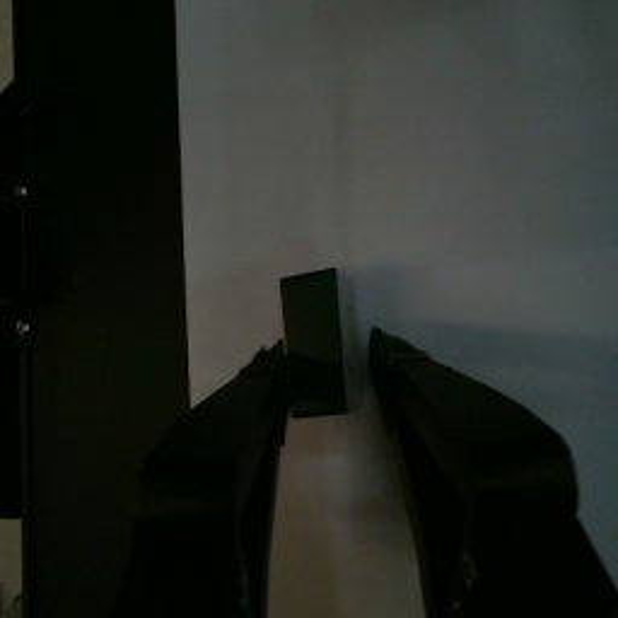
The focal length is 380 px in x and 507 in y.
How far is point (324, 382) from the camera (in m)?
0.121
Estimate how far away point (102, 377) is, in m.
0.188
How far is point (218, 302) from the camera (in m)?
0.171
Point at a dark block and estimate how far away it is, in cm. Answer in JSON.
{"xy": [315, 346], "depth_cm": 12.2}
